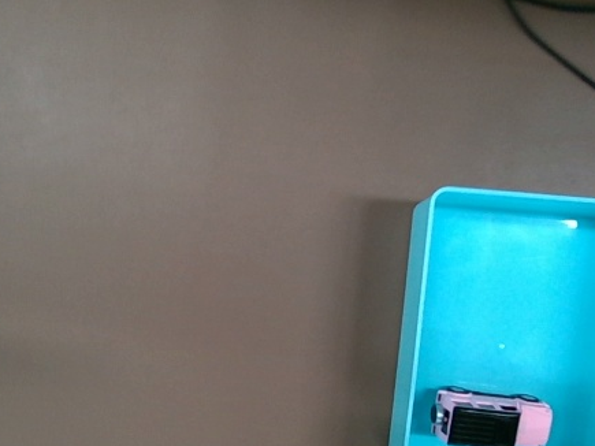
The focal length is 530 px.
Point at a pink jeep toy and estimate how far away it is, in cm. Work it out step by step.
Position in the image: (502, 422)
Endpoints: (433, 413), (550, 426)
Size in pixels = sqrt((550 - 433)**2 + (426 - 413)**2) = 118 px
True size ~ 12.1 cm
Distance = focal length * true size / size in pixels = 530 * 12.1 / 118 = 54.3 cm
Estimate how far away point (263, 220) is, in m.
0.553
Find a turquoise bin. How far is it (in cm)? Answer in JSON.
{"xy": [549, 297], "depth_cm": 56.5}
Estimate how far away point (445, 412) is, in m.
0.543
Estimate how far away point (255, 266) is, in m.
0.559
